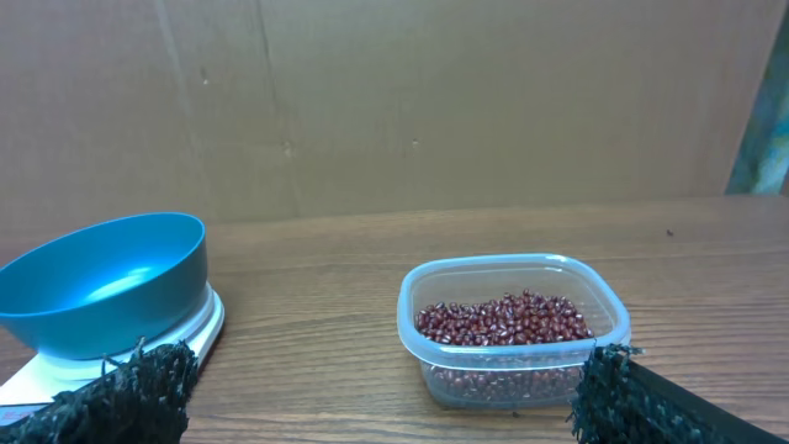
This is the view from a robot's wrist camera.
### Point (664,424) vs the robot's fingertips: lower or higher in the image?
lower

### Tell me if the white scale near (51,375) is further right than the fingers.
no

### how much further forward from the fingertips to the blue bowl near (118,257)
289 millimetres

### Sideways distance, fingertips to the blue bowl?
288 millimetres left

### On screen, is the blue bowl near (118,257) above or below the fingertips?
above

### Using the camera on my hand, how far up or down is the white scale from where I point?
181 millimetres down

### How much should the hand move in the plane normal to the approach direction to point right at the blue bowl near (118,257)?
288 millimetres left; 137 millimetres down

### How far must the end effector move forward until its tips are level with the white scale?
170 millimetres

